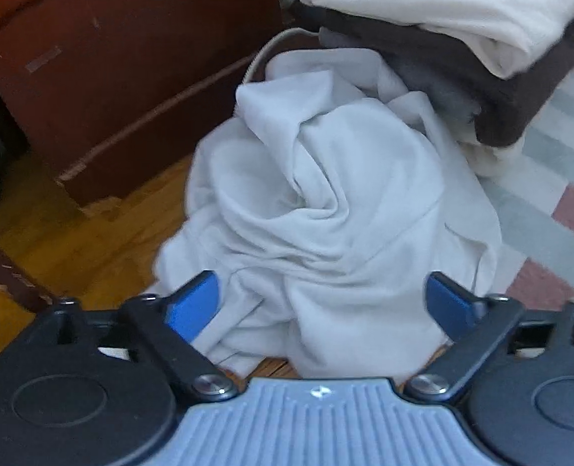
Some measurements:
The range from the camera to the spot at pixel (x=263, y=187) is thirty-one centimetres.
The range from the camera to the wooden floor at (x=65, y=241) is forty-three centimetres.
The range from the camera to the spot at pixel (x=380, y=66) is thirty-three centimetres.
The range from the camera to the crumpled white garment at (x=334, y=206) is twenty-nine centimetres.
